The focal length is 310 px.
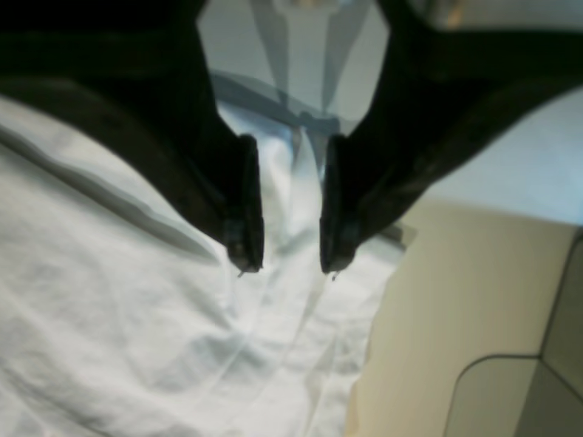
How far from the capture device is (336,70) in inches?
7.76

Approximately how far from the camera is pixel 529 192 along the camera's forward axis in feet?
0.761

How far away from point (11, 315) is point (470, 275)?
326 millimetres

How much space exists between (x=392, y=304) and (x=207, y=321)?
0.143 metres

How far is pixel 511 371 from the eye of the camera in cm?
27.8

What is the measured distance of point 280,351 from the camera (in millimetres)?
225

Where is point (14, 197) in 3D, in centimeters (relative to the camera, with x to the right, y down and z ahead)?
(-16.8, -1.3, 19.9)

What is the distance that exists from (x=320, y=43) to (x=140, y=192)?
0.145m

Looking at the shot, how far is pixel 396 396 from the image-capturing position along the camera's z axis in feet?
0.910

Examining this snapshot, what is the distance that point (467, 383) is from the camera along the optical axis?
0.914 feet

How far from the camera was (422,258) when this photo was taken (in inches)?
9.52

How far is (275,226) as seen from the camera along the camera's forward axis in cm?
18.9

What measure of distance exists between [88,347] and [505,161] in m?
0.313

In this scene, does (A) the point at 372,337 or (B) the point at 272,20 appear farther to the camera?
(A) the point at 372,337

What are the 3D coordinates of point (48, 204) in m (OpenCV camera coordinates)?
(-0.149, -0.009, 0.201)
